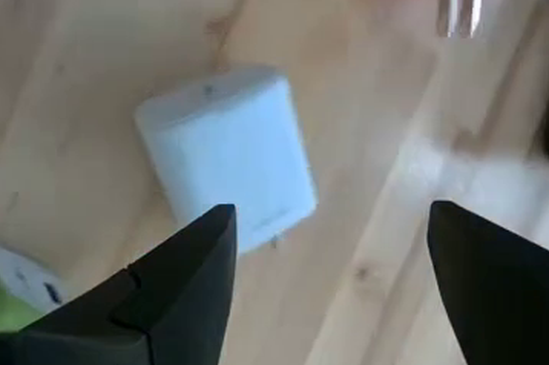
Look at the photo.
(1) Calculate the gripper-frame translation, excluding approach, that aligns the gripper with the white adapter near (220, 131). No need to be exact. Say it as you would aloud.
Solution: three centimetres to the left and two centimetres up
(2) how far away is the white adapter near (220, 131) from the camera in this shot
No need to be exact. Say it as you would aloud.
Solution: thirteen centimetres
